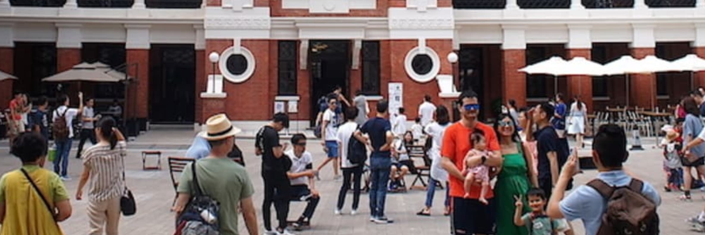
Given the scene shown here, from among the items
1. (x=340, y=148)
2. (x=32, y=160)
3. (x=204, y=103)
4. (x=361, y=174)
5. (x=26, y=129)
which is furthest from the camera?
(x=204, y=103)

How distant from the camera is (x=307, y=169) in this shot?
8408 mm

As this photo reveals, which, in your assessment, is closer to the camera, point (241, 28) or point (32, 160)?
point (32, 160)

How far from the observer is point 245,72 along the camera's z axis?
22807mm

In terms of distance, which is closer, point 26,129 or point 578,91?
point 26,129

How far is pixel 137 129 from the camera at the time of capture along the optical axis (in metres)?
21.9

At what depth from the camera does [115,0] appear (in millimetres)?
24636

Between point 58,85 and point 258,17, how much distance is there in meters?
9.19

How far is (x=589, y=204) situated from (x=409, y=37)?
20.0 meters

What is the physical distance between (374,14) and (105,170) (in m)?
18.1

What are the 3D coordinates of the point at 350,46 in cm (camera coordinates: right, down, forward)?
(-11, -280, 2378)

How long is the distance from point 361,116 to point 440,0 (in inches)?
368

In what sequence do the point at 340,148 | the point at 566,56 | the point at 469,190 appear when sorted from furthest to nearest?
1. the point at 566,56
2. the point at 340,148
3. the point at 469,190

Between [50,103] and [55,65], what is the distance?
304cm

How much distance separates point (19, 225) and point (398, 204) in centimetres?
730

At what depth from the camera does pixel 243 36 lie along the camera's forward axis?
22821 mm

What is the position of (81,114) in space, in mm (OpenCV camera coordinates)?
(-7656, -92, 16735)

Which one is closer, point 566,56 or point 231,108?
point 231,108

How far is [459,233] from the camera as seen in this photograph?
555 centimetres

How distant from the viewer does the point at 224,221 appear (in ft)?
13.6

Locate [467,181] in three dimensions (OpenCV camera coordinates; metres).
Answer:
(1.00, 0.56, 5.42)

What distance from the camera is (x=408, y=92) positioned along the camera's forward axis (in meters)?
23.4

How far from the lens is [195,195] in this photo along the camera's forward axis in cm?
416
